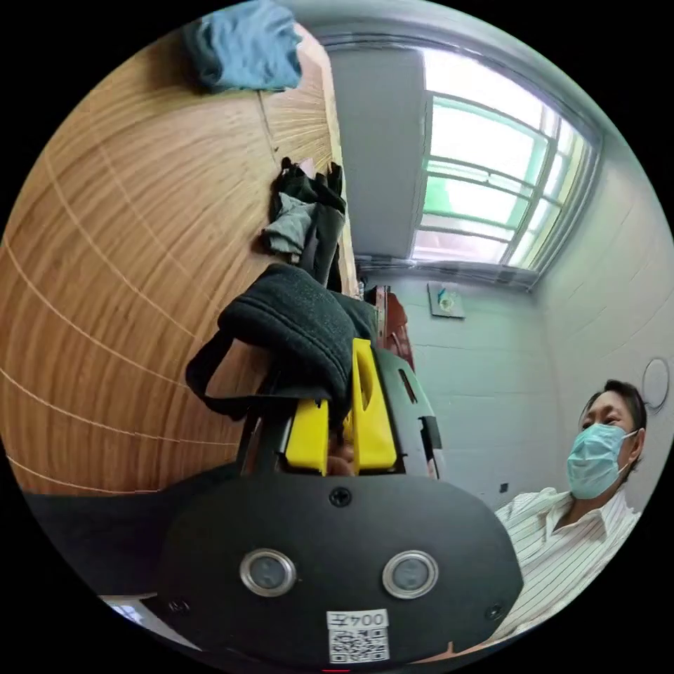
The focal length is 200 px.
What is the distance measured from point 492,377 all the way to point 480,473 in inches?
47.25

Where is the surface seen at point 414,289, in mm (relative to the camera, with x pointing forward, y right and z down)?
(2752, 1131, -783)

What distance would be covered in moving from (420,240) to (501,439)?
9.228 ft

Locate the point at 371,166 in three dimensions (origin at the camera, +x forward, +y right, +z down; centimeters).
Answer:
(150.7, 32.9, -176.3)

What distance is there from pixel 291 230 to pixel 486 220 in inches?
112.58

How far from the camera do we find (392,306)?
2555mm

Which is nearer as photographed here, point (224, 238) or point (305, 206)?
point (224, 238)

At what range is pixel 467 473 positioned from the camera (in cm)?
166.9

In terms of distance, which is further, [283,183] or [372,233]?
[372,233]

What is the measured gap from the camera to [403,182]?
5.282 feet

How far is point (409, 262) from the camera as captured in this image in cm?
259.8

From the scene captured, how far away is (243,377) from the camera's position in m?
0.344

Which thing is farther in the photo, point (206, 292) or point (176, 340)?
point (206, 292)

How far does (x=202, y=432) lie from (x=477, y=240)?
3.317m

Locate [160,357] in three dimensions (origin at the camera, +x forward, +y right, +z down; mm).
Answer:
(174, -207, 18)

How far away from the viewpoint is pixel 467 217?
1921 mm

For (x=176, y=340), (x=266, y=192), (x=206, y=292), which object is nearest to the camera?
(x=176, y=340)

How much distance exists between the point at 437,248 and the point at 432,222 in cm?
45.9

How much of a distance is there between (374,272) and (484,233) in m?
1.736

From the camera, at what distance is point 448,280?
272.1 cm

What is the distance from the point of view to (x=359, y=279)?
2509 millimetres

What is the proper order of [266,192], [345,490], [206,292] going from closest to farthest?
[345,490] → [206,292] → [266,192]

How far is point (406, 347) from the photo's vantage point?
2.319 meters
